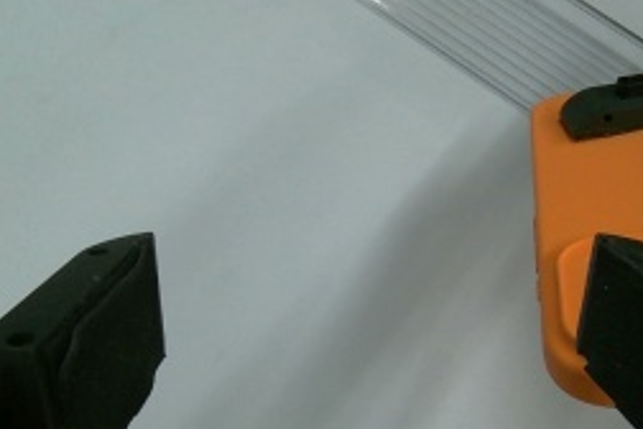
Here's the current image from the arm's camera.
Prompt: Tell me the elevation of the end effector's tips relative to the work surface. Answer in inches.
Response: 5.3 in

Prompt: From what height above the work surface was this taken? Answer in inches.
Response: 9.2 in

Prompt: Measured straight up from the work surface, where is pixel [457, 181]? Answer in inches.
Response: 0.0 in

